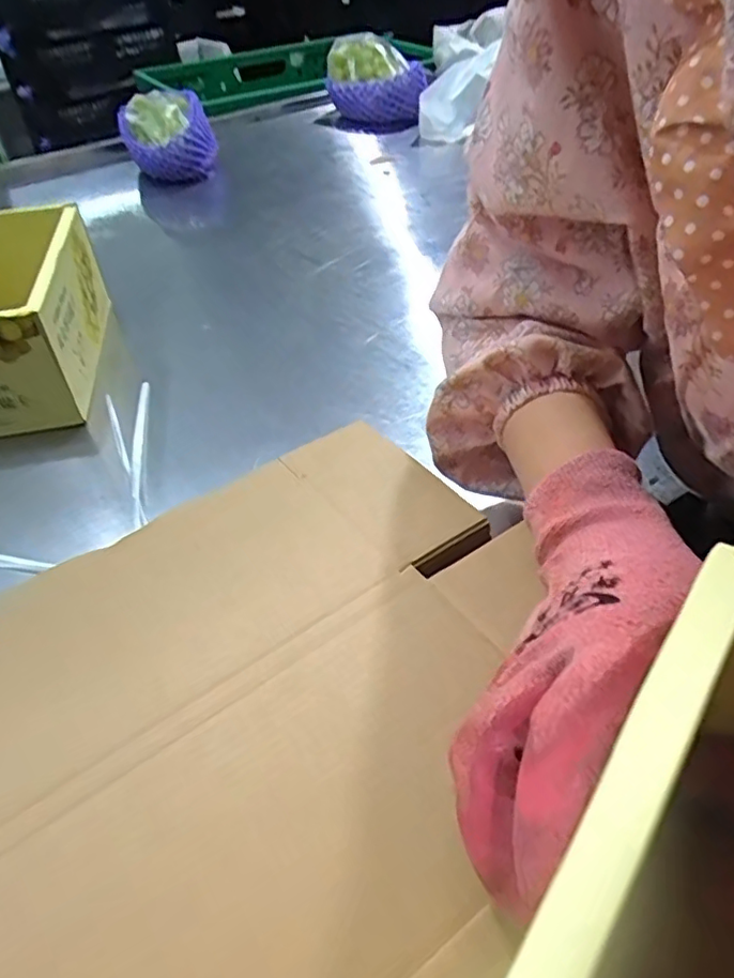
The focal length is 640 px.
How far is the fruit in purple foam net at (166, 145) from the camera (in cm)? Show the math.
Edges: (121, 136), (215, 136)
Actual size ≈ 14.2 cm
Apparent size = 215 - 121 = 94 px
Distance = focal length × actual size / apparent size = 640 × 14.2 / 94 = 96.7 cm
